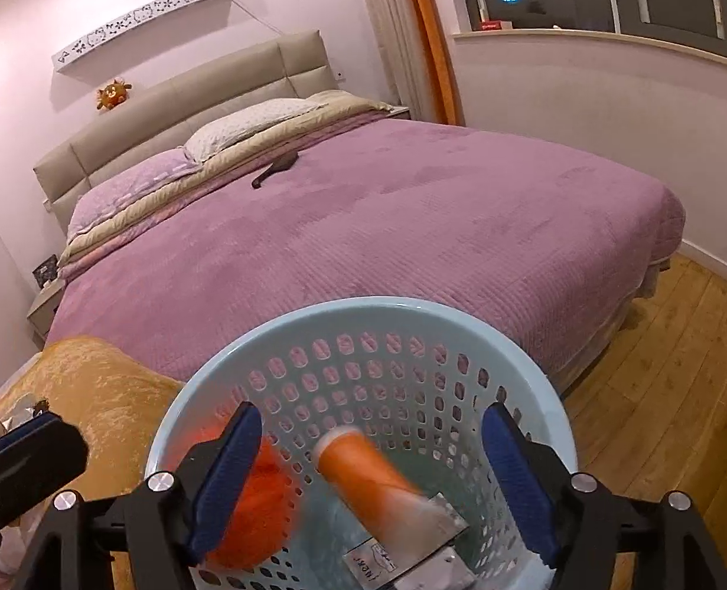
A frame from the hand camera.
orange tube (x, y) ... (370, 485)
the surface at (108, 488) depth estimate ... 17.6 centimetres
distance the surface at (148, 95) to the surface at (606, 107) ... 230.6 centimetres
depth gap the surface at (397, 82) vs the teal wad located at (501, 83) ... No teal wad visible
